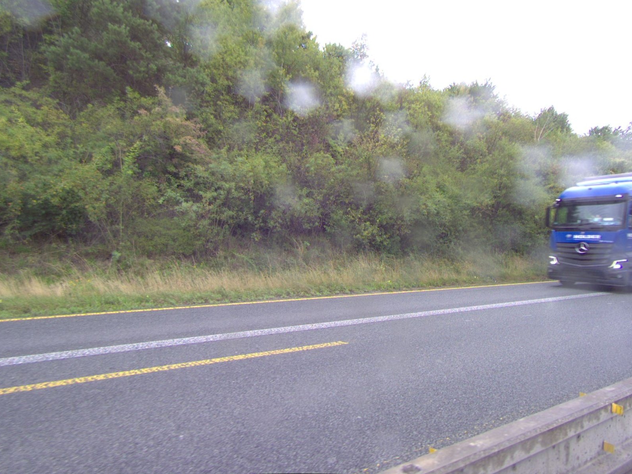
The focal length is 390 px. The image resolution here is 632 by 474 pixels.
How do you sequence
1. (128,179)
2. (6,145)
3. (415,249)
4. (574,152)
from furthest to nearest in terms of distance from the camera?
(574,152)
(415,249)
(128,179)
(6,145)

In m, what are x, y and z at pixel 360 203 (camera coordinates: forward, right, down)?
(16.36, 1.83, -1.34)

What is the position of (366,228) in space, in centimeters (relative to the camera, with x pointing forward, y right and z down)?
(1565, 202, -32)

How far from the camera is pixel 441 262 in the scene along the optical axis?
17.2 m

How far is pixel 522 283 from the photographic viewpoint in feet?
46.0

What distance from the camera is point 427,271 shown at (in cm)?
1387

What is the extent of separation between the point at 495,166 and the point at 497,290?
1180 cm

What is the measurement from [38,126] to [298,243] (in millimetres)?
9255

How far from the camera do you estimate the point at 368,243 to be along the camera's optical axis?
16601 millimetres

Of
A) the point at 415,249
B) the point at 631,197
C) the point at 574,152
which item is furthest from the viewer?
the point at 574,152

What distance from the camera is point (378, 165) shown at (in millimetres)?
16078

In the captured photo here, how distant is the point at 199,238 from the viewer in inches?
473

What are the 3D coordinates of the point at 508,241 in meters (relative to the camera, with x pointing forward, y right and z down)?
(22.35, 10.85, 0.26)

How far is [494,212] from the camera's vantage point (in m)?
23.7

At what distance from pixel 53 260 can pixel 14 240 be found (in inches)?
44.0

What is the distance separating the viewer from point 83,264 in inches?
411

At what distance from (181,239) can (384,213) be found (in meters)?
8.20

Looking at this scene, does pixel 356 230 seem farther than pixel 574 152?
No

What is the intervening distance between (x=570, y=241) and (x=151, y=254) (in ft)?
47.8

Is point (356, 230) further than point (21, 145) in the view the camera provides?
Yes

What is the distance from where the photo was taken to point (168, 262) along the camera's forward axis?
11.6 m

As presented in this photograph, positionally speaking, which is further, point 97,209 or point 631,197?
point 631,197

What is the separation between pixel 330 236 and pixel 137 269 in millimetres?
7615
